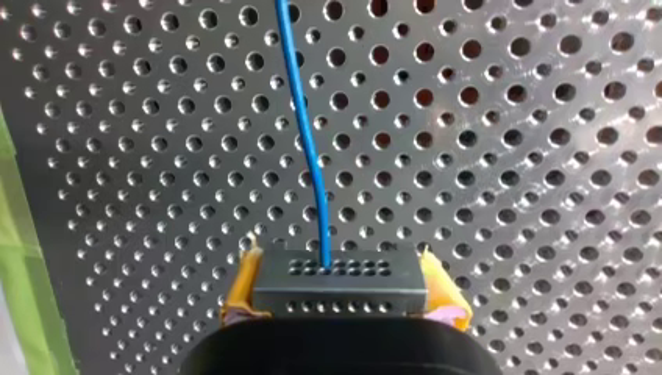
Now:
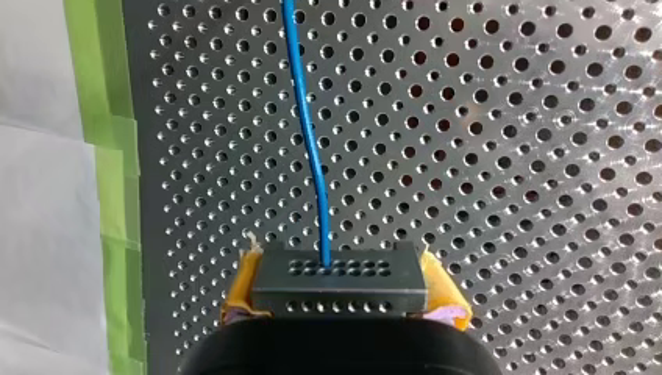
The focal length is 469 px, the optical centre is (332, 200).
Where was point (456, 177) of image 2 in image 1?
[453, 86]
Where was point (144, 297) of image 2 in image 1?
[61, 316]
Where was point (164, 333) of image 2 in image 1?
[98, 357]
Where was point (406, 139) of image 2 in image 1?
[375, 41]
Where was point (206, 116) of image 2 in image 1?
[86, 52]
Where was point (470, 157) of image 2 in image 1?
[470, 53]
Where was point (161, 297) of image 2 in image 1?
[83, 313]
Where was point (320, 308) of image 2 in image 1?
moved
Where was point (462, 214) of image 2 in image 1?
[467, 141]
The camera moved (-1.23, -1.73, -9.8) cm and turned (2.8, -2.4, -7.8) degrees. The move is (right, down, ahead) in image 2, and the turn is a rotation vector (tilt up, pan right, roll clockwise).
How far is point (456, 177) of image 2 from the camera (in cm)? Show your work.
Match in image 1: (453, 86)
Lens distortion: small
With the camera's turn undone = (453, 86) rotated by (-2.8, 2.4, 7.8) degrees = (486, 127)
Parallax in y = 127 - 177 = -50 px
Pixels from centre = 127 - 200 = -73 px
Depth = (focal length * move down - pixels from centre * move ahead) / parallax = (469 * (-1.73) - (-73) * (-9.8)) / (-50) = (-811.37 - 715.4) / (-50) = -1526.77 / (-50) = 30.5 cm
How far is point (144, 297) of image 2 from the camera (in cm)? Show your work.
Match in image 1: (61, 316)
Lens distortion: small
With the camera's turn undone = (61, 316) rotated by (-2.8, 2.4, 7.8) degrees = (69, 301)
Parallax in x = 69 - 144 = -75 px
Pixels from centre = 69 - 332 = -263 px
Depth = (focal length * move right - pixels from centre * move ahead) / parallax = (469 * (-1.23) - (-263) * (-9.8)) / (-75) = (-576.87 - 2577.4) / (-75) = -3154.27 / (-75) = 42.1 cm
